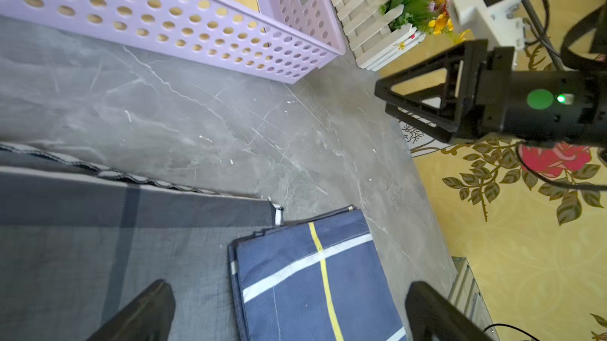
Prompt: Are the gripper and the grey cloth at 45,246 aligned to within 5 cm?
Response: Nope.

Prompt: From the fingertips, how far forward (along the gripper axis) is the grey cloth at 45,246 (centimetres)? Digits only.
Response: 2.8

